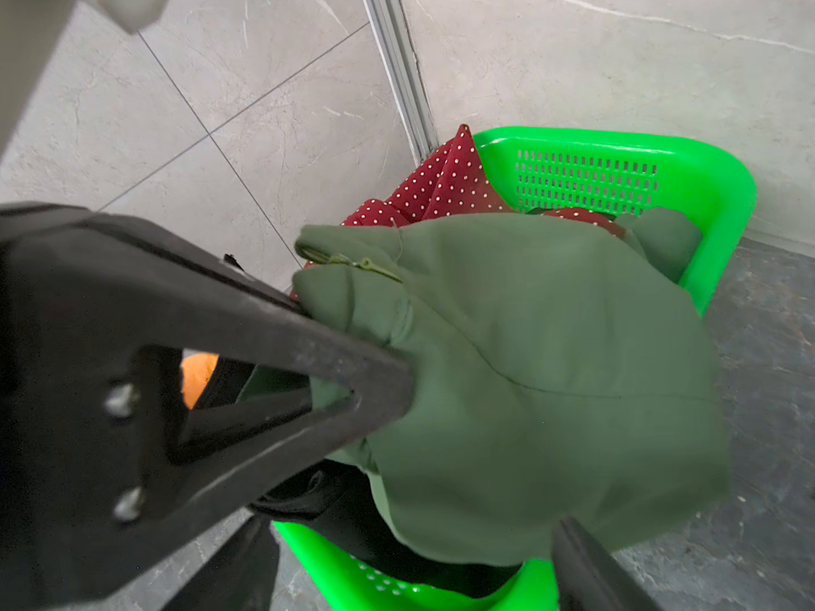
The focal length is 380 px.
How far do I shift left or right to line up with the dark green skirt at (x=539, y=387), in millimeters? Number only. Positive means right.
43
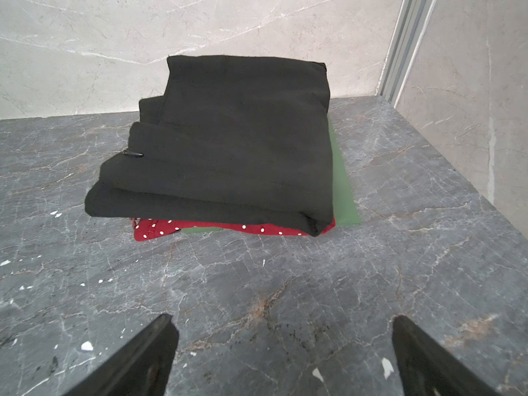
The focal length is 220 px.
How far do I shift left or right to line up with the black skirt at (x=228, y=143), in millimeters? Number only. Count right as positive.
-54
